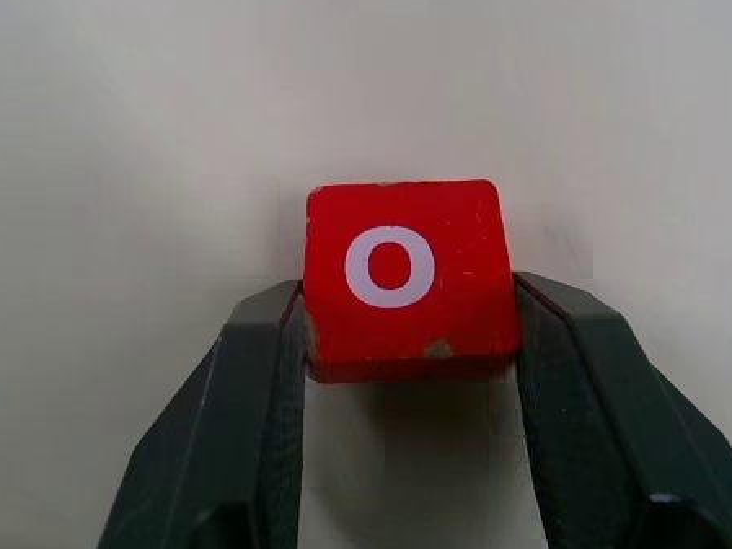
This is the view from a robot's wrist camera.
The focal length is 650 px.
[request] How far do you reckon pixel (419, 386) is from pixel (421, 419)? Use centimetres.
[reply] 0.5 centimetres
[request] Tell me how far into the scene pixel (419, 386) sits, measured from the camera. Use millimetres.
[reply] 107 millimetres
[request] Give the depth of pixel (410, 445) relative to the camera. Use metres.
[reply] 0.103 metres
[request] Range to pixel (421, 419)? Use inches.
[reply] 4.1 inches
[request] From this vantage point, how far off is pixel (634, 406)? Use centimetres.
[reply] 6.4 centimetres
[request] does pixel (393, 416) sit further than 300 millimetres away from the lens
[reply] No
